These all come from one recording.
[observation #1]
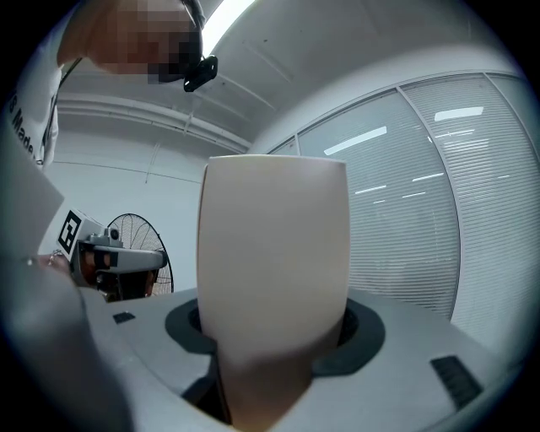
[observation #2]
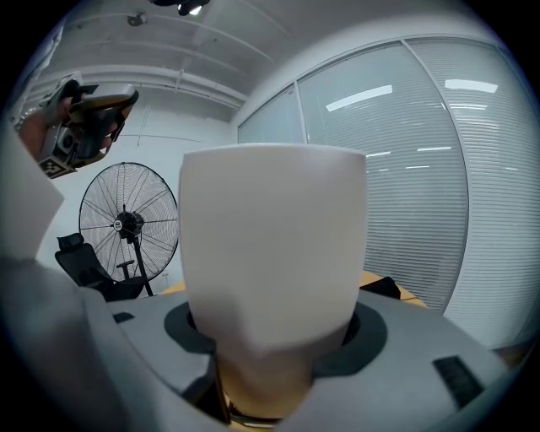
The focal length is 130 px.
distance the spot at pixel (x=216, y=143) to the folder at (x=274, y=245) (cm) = 227.5
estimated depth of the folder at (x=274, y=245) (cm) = 5.0
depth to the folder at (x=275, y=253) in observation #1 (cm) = 5.9
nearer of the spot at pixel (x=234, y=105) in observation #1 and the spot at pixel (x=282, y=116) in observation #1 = spot at pixel (x=282, y=116) in observation #1
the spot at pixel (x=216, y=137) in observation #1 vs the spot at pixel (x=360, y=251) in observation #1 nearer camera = spot at pixel (x=360, y=251) in observation #1
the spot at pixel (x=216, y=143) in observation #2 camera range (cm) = 179.0
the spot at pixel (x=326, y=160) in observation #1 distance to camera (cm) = 6.2
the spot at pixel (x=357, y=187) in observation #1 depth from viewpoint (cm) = 83.0
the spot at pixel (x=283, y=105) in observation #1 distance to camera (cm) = 153.7
